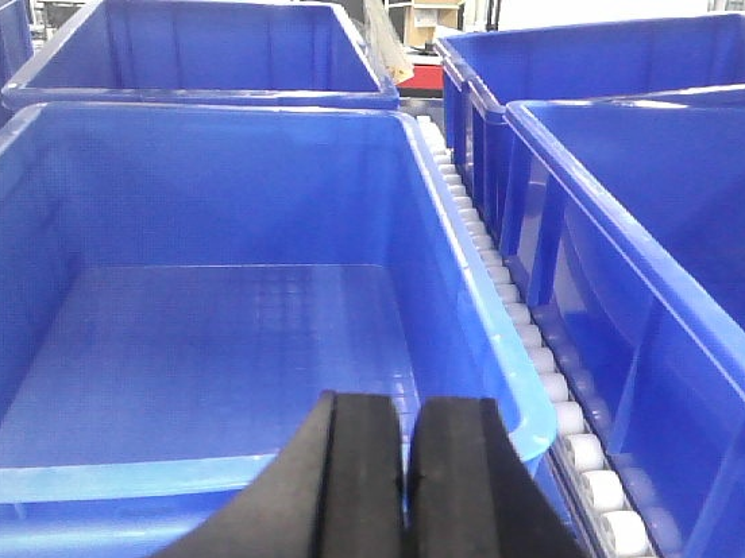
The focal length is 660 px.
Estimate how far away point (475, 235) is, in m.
0.737
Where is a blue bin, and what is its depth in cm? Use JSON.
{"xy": [236, 53], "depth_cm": 99.8}
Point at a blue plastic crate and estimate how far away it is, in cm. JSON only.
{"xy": [0, 27], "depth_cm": 81.4}
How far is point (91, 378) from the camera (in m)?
0.497
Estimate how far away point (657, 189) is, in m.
0.690
